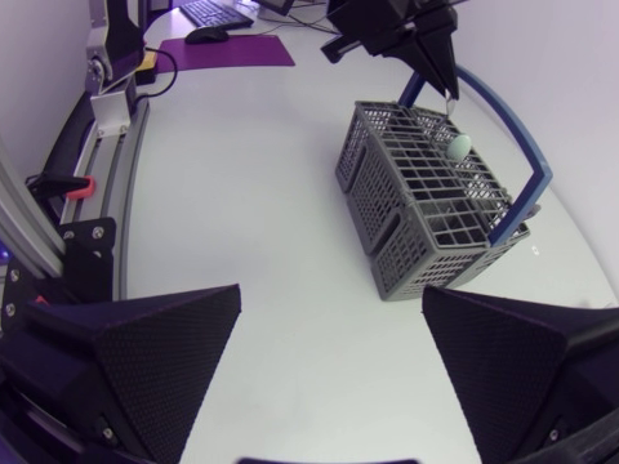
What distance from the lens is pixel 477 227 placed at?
9.20 inches

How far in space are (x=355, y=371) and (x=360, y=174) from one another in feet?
0.73

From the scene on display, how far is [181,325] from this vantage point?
0.07 metres

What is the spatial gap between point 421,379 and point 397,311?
83mm

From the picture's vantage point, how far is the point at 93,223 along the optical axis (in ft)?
0.82

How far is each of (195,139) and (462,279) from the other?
16.33 inches

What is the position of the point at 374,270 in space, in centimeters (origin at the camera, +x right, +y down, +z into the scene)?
(7.3, 4.4, 32.5)

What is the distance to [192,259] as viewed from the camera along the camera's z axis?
0.995 feet

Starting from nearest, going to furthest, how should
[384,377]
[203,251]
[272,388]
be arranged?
[272,388] < [384,377] < [203,251]

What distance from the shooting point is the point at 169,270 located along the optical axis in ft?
0.95

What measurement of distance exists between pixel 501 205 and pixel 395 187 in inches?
5.01

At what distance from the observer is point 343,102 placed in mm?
554

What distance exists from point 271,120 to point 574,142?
70.7 cm

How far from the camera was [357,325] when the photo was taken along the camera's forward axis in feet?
0.96

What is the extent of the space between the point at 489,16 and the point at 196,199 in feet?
3.09

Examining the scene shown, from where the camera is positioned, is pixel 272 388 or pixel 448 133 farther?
pixel 448 133

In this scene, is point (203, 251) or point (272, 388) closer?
point (272, 388)

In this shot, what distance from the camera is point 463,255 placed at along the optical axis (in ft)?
0.79

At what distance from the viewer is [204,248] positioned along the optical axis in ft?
1.03

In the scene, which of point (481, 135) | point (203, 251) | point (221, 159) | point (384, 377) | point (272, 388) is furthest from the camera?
point (481, 135)

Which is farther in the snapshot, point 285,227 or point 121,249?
point 285,227

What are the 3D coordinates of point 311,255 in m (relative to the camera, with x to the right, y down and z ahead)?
(0.002, 0.027, 0.334)

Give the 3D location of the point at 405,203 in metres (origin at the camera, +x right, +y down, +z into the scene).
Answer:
(0.083, -0.025, 0.244)
